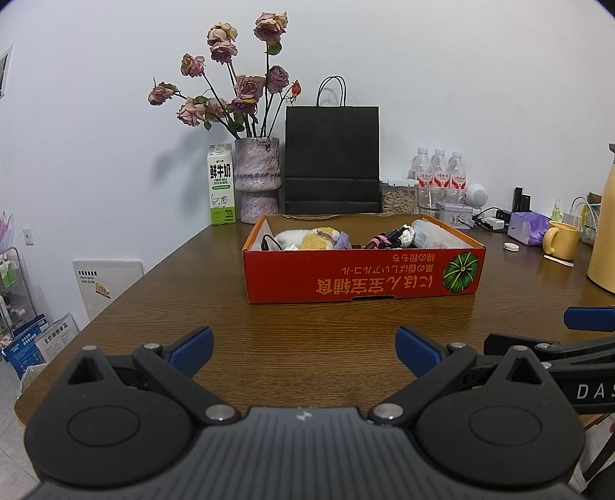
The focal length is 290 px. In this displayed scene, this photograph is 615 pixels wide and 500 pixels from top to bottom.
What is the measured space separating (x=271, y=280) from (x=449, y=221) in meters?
0.610

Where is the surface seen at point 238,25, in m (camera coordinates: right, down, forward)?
(-0.214, -0.740, 0.678)

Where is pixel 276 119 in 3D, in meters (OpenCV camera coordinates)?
(-0.085, -0.408, 0.780)

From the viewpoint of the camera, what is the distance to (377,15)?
0.650 meters

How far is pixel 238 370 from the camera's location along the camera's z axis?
243 millimetres

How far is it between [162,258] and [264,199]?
0.476 meters

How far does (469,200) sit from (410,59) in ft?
1.595

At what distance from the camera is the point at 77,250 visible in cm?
95.8

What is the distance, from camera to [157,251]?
94.6cm

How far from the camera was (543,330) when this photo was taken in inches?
10.18

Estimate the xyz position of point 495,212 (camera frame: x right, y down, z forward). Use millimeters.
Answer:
(656, -154, 828)

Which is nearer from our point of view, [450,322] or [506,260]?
[450,322]

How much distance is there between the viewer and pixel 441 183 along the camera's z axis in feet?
2.559

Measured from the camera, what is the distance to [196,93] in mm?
763

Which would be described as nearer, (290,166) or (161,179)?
(290,166)

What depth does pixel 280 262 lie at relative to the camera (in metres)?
0.334

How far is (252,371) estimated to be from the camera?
242 millimetres

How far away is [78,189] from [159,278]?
2.818 feet

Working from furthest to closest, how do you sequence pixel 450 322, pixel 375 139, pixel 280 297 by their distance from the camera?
pixel 375 139 > pixel 280 297 > pixel 450 322

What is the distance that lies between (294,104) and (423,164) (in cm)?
42.2

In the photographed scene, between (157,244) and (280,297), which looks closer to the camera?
(280,297)

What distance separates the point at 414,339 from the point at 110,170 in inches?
43.98

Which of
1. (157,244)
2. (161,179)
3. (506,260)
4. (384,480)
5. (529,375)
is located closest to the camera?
(384,480)
